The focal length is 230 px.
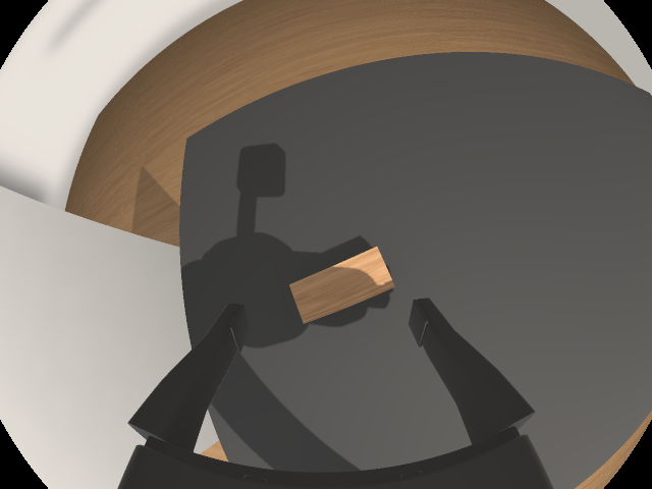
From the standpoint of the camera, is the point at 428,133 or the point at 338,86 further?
the point at 338,86

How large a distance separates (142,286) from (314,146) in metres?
0.54

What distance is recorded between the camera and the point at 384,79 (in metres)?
0.19

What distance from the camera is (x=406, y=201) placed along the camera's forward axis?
159 mm

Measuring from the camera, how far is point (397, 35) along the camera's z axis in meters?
1.03

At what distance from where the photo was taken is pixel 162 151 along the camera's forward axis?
1.28 meters

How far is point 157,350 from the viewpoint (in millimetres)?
414

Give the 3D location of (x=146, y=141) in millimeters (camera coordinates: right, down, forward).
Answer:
(-1551, -892, 1417)

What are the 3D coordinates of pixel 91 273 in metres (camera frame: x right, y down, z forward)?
(-0.490, 0.061, 0.298)

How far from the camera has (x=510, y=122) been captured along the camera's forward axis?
0.485ft

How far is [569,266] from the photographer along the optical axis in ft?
0.37

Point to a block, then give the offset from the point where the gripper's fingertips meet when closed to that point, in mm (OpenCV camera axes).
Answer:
[341, 285], offset (8, -11, 26)

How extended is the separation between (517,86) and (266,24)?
2437 millimetres

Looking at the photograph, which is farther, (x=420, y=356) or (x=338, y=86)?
(x=338, y=86)

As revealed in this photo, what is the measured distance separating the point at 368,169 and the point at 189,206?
0.592 feet

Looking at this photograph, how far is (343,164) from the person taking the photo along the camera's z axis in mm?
177

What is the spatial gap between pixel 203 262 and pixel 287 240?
0.09 metres

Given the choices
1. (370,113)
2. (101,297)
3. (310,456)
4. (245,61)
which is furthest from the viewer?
(245,61)
